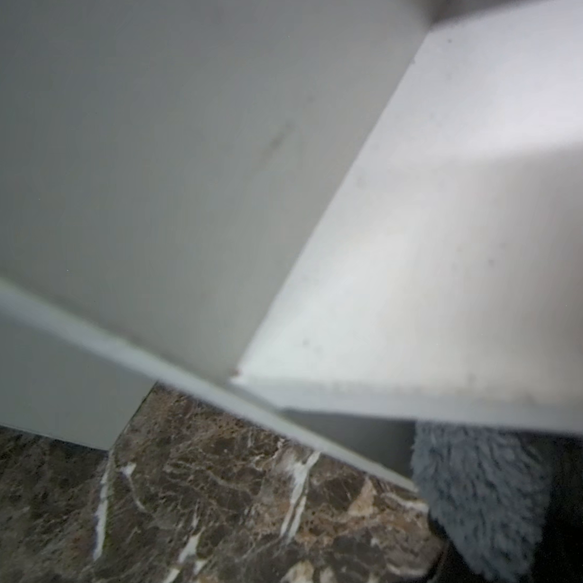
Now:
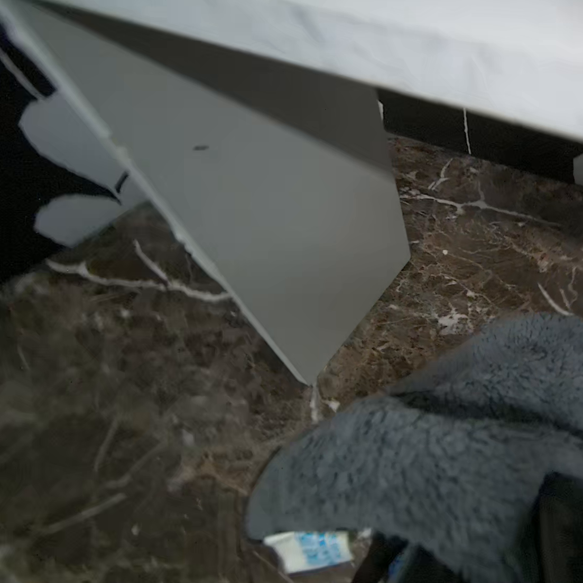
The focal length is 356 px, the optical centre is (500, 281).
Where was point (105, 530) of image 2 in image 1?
out of view
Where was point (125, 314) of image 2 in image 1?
out of view
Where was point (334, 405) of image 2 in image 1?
[127, 471]
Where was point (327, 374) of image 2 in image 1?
[125, 435]
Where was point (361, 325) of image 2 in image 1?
hidden
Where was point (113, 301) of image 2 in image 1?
out of view
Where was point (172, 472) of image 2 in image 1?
out of view
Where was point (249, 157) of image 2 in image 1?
out of view
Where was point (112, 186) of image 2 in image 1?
out of view
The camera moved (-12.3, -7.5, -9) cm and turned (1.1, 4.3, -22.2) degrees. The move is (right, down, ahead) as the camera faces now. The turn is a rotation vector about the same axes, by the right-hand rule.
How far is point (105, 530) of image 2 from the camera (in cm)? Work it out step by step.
Same point in image 1: out of view, so can't triangulate
Depth by eye: about 21.9 cm
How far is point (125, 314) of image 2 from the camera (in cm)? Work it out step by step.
Same point in image 1: out of view, so can't triangulate
Depth by eye: about 31.5 cm
